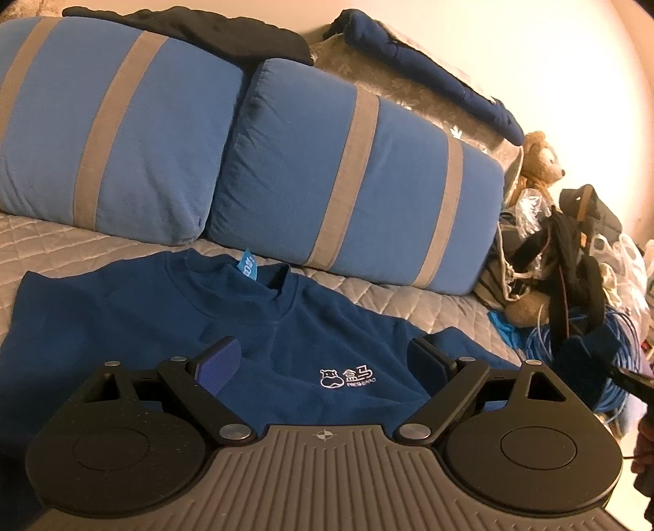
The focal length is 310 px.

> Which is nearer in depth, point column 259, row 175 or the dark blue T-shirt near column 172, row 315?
The dark blue T-shirt near column 172, row 315
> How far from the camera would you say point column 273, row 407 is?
0.243 metres
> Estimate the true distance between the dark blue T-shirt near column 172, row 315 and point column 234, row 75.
0.363 metres
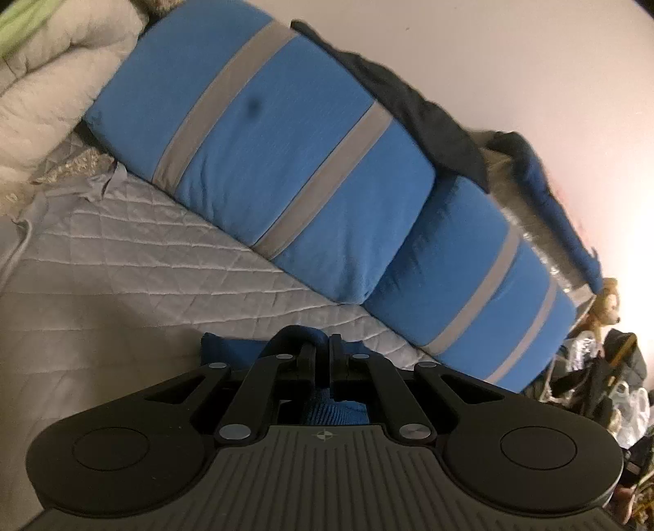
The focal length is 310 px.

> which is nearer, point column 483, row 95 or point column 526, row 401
Point column 526, row 401
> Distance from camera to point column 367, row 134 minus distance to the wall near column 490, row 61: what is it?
-0.150 metres
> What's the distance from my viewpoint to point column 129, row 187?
0.370 metres
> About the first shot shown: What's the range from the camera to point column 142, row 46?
0.280 metres
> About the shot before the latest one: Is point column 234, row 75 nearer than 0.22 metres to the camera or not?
No
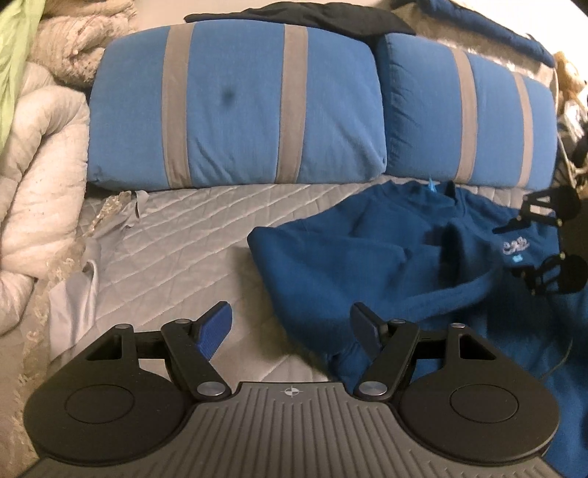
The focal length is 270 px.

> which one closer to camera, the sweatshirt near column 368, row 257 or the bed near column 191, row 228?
The sweatshirt
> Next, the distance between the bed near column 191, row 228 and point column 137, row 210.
0.110 metres
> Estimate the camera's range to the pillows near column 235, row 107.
0.393 metres
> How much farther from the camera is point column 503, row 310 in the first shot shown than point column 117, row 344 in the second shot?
0.372 metres
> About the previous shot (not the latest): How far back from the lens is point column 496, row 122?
0.658 metres
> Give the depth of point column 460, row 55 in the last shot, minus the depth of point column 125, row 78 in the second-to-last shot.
0.113 metres
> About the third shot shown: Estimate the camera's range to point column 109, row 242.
0.332 metres
